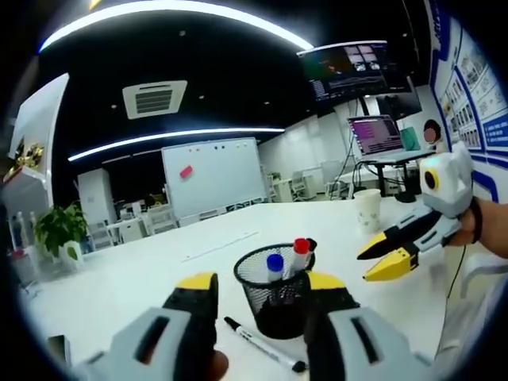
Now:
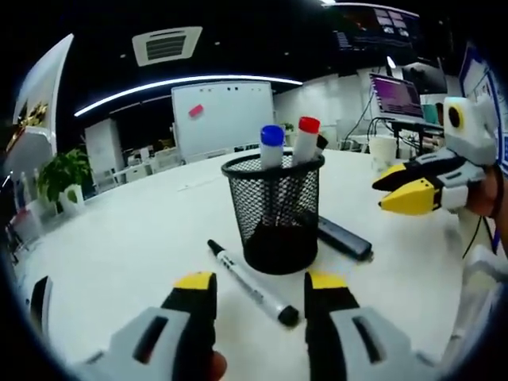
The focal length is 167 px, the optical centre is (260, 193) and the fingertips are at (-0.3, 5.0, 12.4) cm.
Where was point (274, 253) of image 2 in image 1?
[281, 326]
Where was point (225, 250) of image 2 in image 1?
[241, 325]
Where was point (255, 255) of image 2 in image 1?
[265, 325]
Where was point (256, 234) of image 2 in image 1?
[264, 309]
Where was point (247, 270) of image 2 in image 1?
[263, 339]
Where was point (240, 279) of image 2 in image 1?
[258, 347]
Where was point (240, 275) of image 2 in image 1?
[258, 344]
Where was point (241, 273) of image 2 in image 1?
[259, 342]
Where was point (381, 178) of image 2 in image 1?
[364, 249]
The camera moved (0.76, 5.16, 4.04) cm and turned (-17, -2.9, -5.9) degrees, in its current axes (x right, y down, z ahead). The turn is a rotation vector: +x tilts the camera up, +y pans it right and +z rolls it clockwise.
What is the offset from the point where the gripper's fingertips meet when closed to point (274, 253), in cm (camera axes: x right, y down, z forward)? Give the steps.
Same point in image 1: (281, 326)
Lens distortion: too large to triangulate
Estimated depth: about 13.3 cm
Right of the camera: about 1.2 cm
Down from the camera: about 5.1 cm
From the fingertips = (right, down, depth) - fingertips = (1.2, 5.1, 13.3) - (-0.3, 5.0, 12.4) = (1.5, 0.1, 0.9) cm
Between the fingers? maybe
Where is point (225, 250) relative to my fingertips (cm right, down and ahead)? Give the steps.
Same point in image 1: (241, 325)
Lens distortion: too large to triangulate
Estimated depth: about 16.5 cm
Right of the camera: about -3.7 cm
Down from the camera: about 6.0 cm
From the fingertips = (right, down, depth) - fingertips = (-3.7, 6.0, 16.5) - (-0.3, 5.0, 12.4) = (-3.4, 1.0, 4.1) cm
Between the fingers? no
